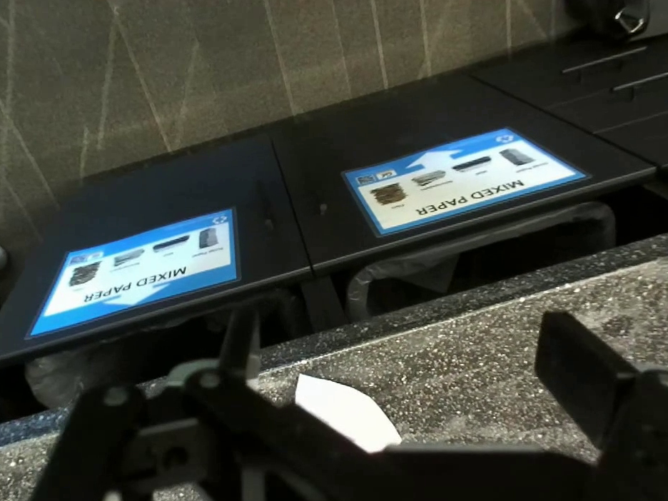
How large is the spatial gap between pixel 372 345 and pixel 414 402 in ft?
0.306

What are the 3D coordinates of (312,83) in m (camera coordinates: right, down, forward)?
(-0.051, -0.381, 1.200)

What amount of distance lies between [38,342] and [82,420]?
632 millimetres

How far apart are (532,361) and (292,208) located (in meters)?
0.404

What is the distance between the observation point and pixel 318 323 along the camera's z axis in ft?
1.925

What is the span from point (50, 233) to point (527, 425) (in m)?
0.837

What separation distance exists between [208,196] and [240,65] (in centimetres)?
40.1

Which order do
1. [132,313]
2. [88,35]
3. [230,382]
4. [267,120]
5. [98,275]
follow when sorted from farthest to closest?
[267,120]
[88,35]
[98,275]
[132,313]
[230,382]

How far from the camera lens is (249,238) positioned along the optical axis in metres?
0.739

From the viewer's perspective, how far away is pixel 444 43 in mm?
1207

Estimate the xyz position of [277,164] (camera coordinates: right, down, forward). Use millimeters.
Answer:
(-104, -159, 962)

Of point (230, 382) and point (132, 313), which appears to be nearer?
point (230, 382)

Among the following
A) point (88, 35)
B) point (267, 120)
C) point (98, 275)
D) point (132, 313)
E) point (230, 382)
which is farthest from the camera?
point (267, 120)

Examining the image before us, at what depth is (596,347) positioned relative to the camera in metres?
0.135

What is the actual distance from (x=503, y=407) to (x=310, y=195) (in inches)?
16.30

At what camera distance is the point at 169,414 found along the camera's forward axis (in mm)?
110

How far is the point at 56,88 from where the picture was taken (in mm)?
1102

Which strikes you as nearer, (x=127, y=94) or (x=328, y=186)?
(x=328, y=186)

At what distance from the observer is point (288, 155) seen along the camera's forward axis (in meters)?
0.980

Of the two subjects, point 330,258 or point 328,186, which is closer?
point 330,258

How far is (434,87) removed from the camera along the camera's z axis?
1.119m

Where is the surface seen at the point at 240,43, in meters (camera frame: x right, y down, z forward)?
(-0.204, -0.448, 1.127)

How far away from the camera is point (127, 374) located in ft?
2.390
